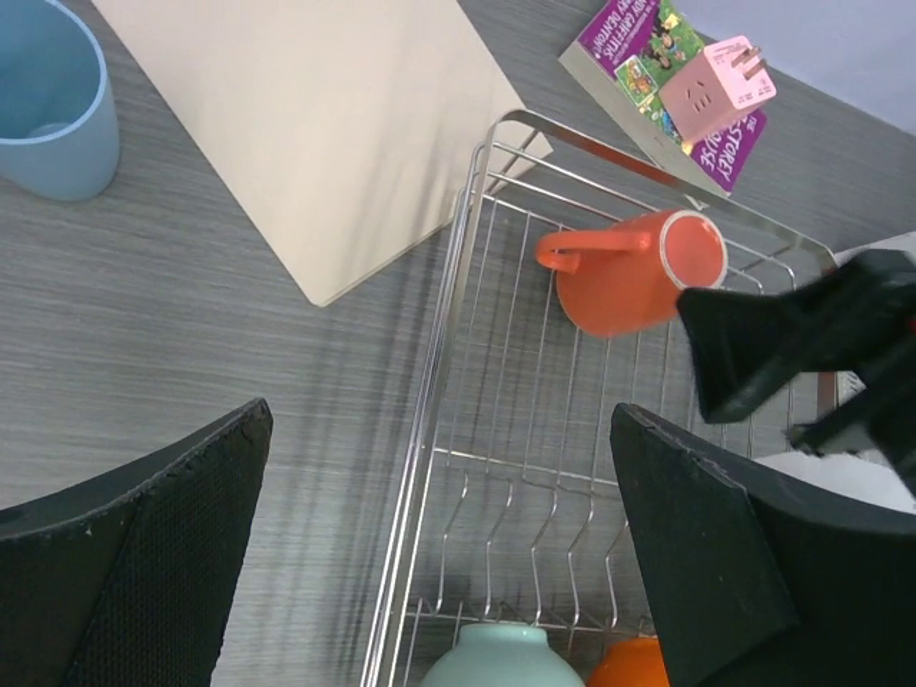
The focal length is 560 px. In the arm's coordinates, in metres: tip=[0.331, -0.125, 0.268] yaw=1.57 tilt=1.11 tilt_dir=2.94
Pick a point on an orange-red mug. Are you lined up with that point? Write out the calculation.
Orange-red mug: pixel (624, 272)
Going straight down, the gripper lands at: (309, 439)
Gap right in the picture: about 0.183 m
Gap up in the picture: about 0.108 m
Picture right, in the arm's axes = (cos(yaw), sin(yaw)) = (cos(1.57), sin(1.57)) = (0.001, 1.000)
Picture up, in the arm's axes = (-sin(yaw), cos(yaw)) = (-1.000, 0.001)
Move = gap right * picture right + gap up * picture up = 0.183 * (0.001, 1.000) + 0.108 * (-1.000, 0.001) = (-0.108, 0.183) m
Goal = tip + move = (0.331, -0.125) + (-0.108, 0.183) = (0.223, 0.058) m
Length of the move = sqrt((-0.108)^2 + 0.183^2) = 0.212 m
Lined up (within 0.02 m)? 0.212 >= 0.02, so no
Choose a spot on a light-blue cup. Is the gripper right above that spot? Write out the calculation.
Light-blue cup: pixel (39, 75)
Going straight down, the gripper lands at: (309, 439)
Gap right in the picture: about -0.160 m
Gap up in the picture: about 0.190 m
Picture right, in the arm's axes = (cos(yaw), sin(yaw)) = (cos(1.57), sin(1.57)) = (0.001, 1.000)
Picture up, in the arm's axes = (-sin(yaw), cos(yaw)) = (-1.000, 0.001)
Move = gap right * picture right + gap up * picture up = -0.160 * (0.001, 1.000) + 0.190 * (-1.000, 0.001) = (-0.190, -0.160) m
Goal = tip + move = (0.331, -0.125) + (-0.190, -0.160) = (0.141, -0.285) m
Length of the move = sqrt((-0.190)^2 + (-0.160)^2) = 0.248 m
Lined up (within 0.02 m)? 0.248 >= 0.02, so no
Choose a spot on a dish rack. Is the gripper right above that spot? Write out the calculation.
Dish rack: pixel (510, 530)
Going straight down, the gripper lands at: (309, 439)
Gap right in the picture: about 0.151 m
Gap up in the picture: about -0.066 m
Picture right, in the arm's axes = (cos(yaw), sin(yaw)) = (cos(1.57), sin(1.57)) = (0.001, 1.000)
Picture up, in the arm's axes = (-sin(yaw), cos(yaw)) = (-1.000, 0.001)
Move = gap right * picture right + gap up * picture up = 0.151 * (0.001, 1.000) + (-0.066) * (-1.000, 0.001) = (0.066, 0.151) m
Goal = tip + move = (0.331, -0.125) + (0.066, 0.151) = (0.397, 0.026) m
Length of the move = sqrt(0.066^2 + 0.151^2) = 0.165 m
Lined up (within 0.02 m)? 0.165 >= 0.02, so no
